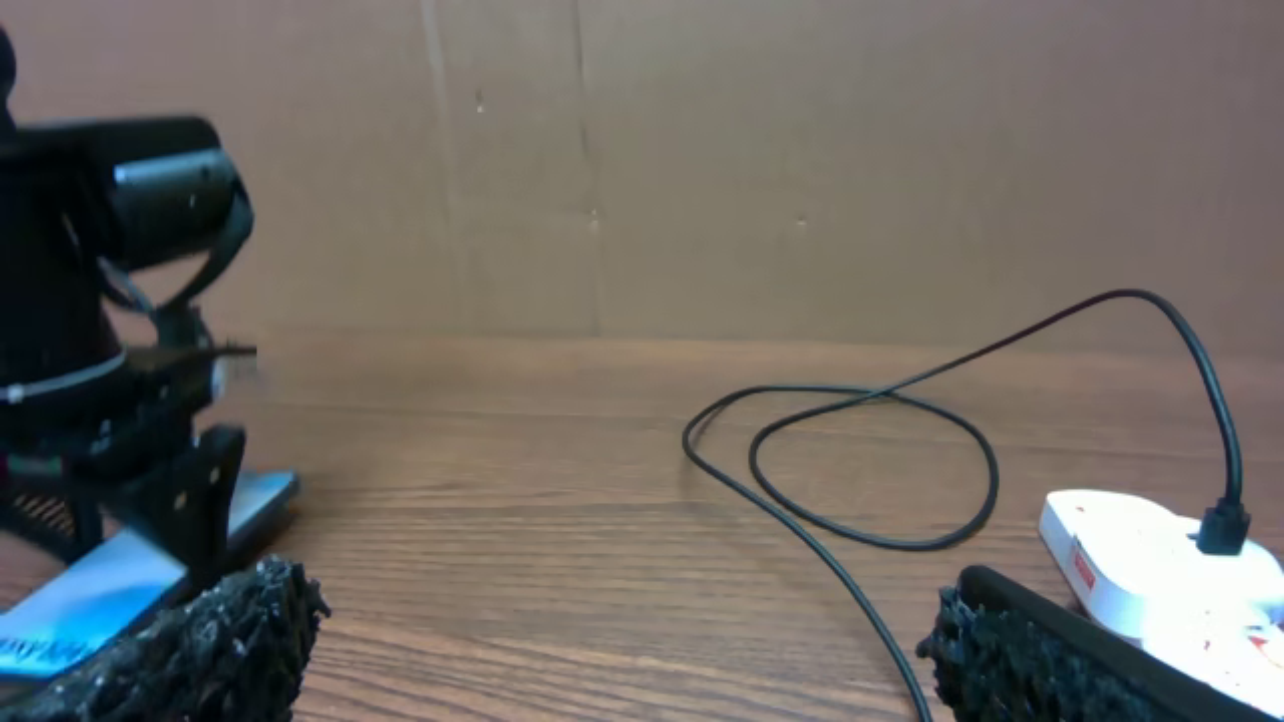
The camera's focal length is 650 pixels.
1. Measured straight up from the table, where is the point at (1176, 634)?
33 mm
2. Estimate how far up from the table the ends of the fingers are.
184 mm
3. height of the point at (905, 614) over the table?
0 mm
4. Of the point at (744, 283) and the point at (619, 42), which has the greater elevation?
the point at (619, 42)
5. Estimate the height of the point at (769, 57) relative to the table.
245 mm
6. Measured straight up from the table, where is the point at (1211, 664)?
28 mm
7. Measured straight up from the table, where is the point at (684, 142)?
181 mm
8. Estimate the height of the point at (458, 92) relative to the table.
232 mm
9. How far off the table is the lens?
256 mm
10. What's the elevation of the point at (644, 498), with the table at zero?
0 mm
